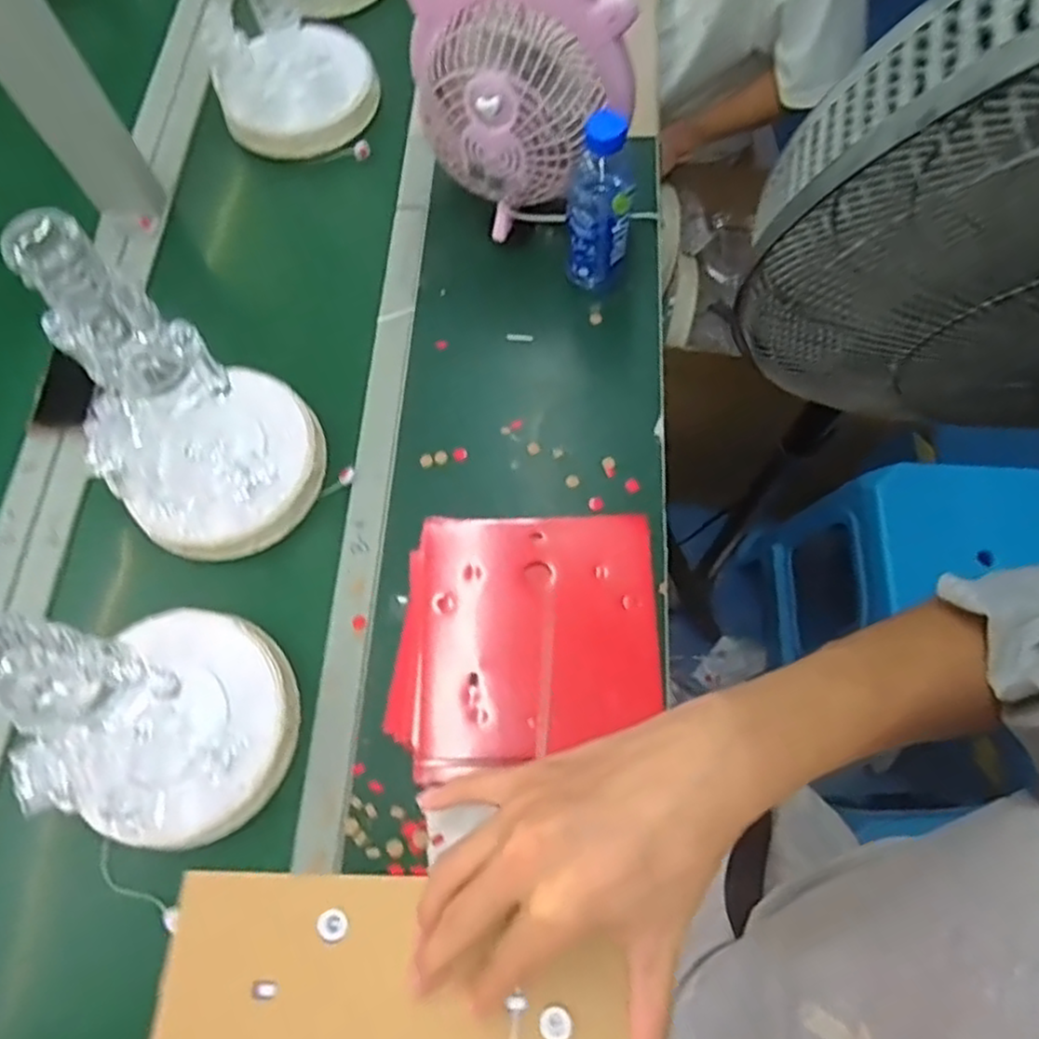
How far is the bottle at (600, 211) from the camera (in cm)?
78.7
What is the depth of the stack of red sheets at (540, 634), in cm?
68.9
